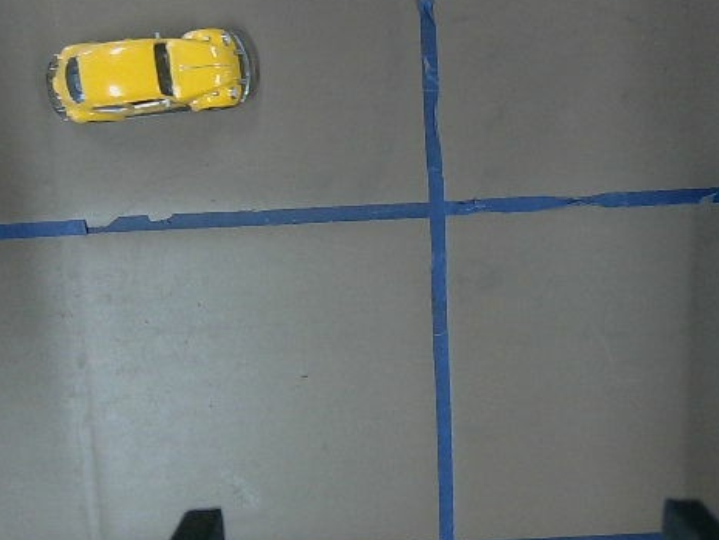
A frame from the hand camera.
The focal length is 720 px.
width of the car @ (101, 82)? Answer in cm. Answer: approximately 4.5 cm
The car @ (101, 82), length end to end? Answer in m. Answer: approximately 0.128 m
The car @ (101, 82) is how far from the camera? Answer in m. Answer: approximately 0.441 m
